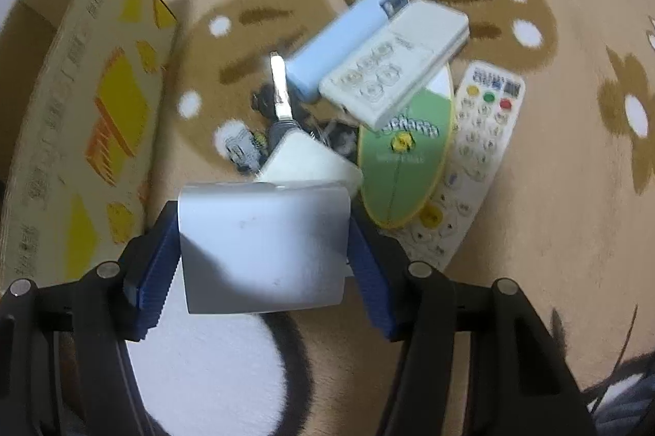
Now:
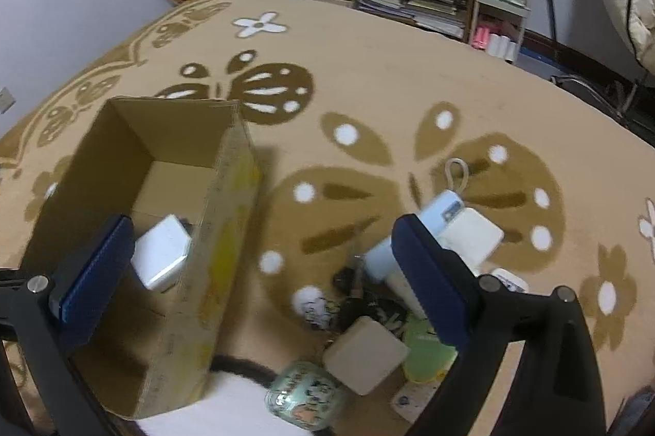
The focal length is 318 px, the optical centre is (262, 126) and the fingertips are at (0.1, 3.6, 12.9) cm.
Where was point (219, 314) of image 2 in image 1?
[137, 171]
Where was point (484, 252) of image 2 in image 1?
[449, 39]
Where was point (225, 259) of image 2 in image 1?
[126, 99]
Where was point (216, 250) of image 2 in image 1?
[104, 82]
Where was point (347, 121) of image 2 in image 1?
out of view
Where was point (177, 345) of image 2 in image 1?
[52, 188]
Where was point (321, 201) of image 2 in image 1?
[238, 28]
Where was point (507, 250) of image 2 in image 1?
[484, 47]
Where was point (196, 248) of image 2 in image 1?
[62, 65]
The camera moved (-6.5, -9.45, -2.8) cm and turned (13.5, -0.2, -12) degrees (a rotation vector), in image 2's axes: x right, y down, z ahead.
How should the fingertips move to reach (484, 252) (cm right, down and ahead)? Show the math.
In image 1: (449, 39)
Lens distortion: too large to triangulate
Estimated depth ≈ 20.2 cm
Right of the camera ≈ 18.6 cm
Down from the camera ≈ 10.6 cm
From the fingertips = (right, down, depth) − fingertips = (18.6, 10.6, 20.2) − (0.1, 3.6, 12.9) = (18.5, 7.0, 7.3) cm
Is that point where the fingertips would close? no
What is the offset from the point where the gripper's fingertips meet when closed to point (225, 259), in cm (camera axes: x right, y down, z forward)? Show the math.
In image 1: (126, 99)
Lens distortion: too large to triangulate
Estimated depth ≈ 23.0 cm
Right of the camera ≈ -2.9 cm
Down from the camera ≈ 10.3 cm
From the fingertips = (right, down, depth) − fingertips = (-2.9, 10.3, 23.0) − (0.1, 3.6, 12.9) = (-3.0, 6.7, 10.1) cm
Is that point where the fingertips would close? no
